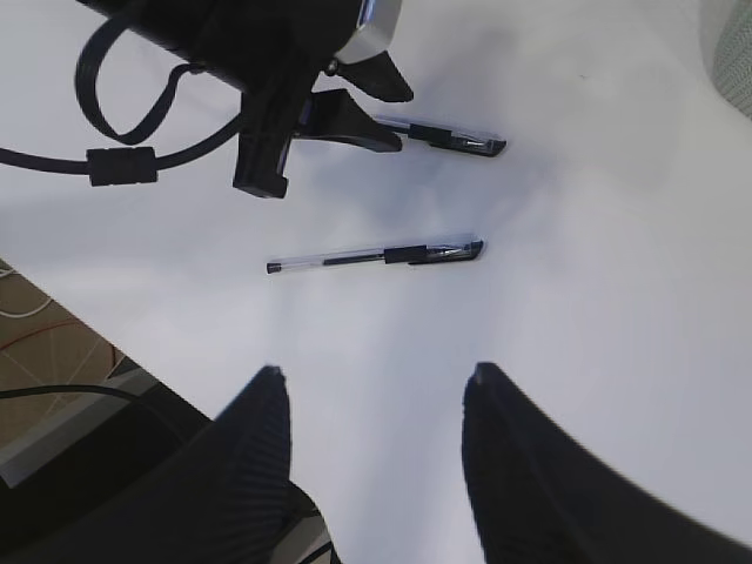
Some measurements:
Operator: You're trying to reach the pen at (458, 252). Move left or right?
Robot: The pen at (458, 252) lies to the gripper's right.
Operator: what's the forward distance to the pen at (458, 252) from the fingertips along the approach axis
Robot: Projected onto the approach axis, the distance from the fingertips to the pen at (458, 252) comes to 25.9 centimeters.
